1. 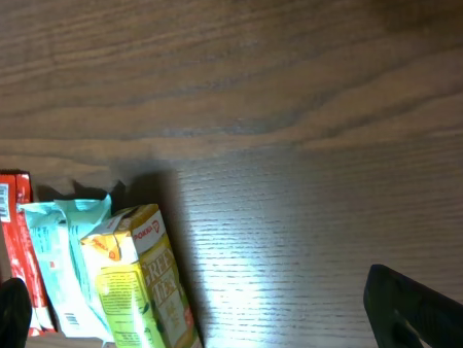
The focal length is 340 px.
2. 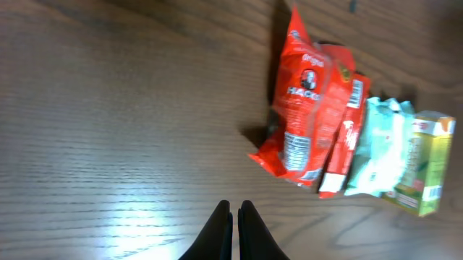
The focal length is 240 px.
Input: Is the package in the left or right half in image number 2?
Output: right
